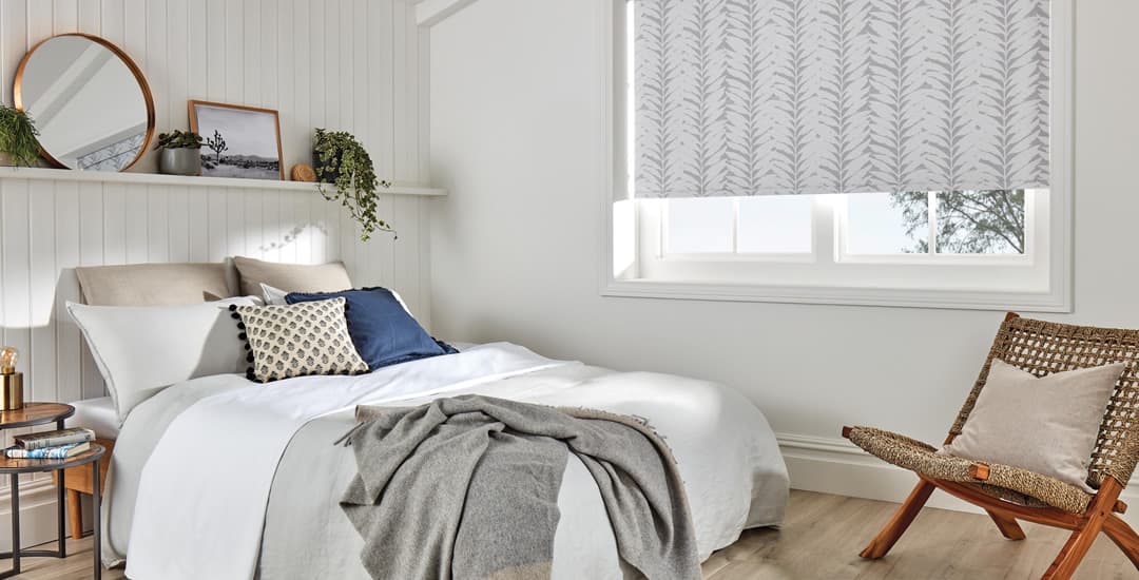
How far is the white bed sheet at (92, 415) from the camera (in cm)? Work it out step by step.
Opposite edges: (66, 422), (119, 422)
True span ≈ 19.2 cm
Span in the image = 119 - 66 = 53 px
Focal length ≈ 890 px
Depth = focal length × true span / span in the image = 890 × 19.2 / 53 = 322.4 cm
